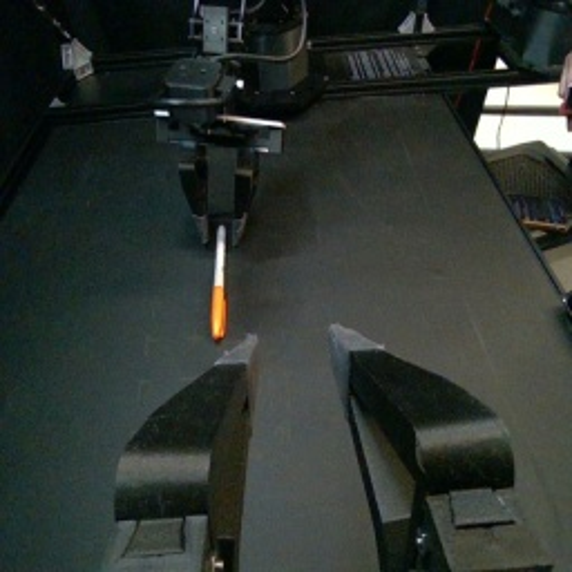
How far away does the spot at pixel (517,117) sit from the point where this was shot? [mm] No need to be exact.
1027 mm
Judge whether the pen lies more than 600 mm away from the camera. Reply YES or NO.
NO
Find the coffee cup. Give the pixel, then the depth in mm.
I can't spot any coffee cup.
